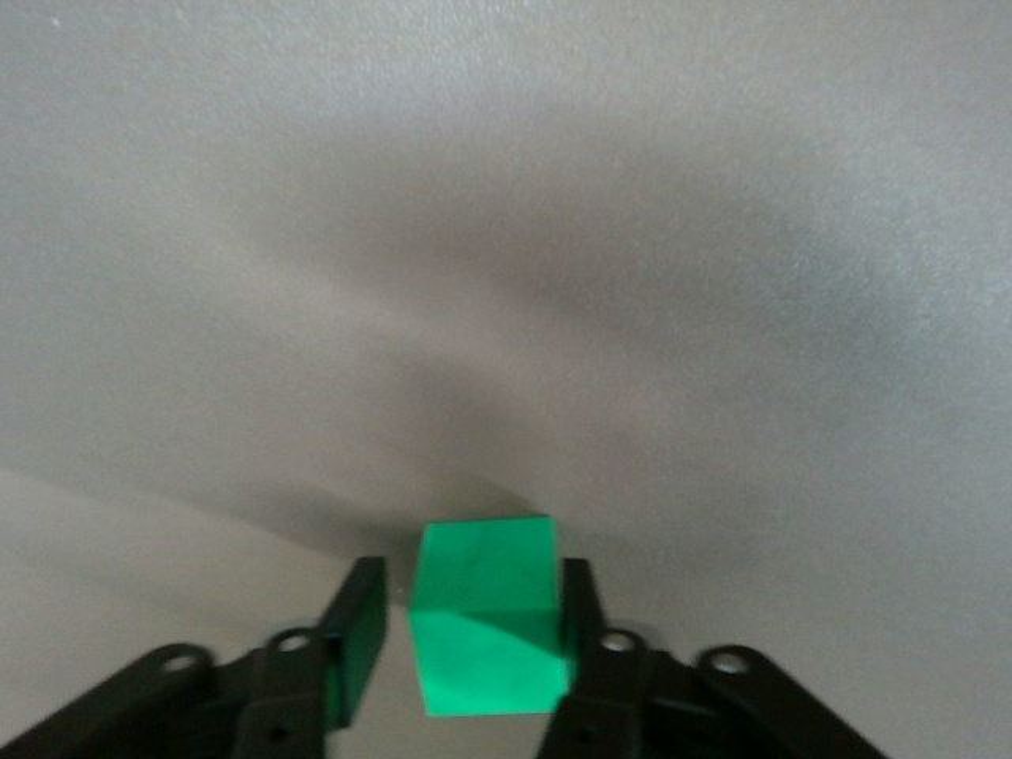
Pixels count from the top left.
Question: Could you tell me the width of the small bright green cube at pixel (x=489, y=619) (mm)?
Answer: 32 millimeters

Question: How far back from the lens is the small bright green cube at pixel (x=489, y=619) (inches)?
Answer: 5.0 inches

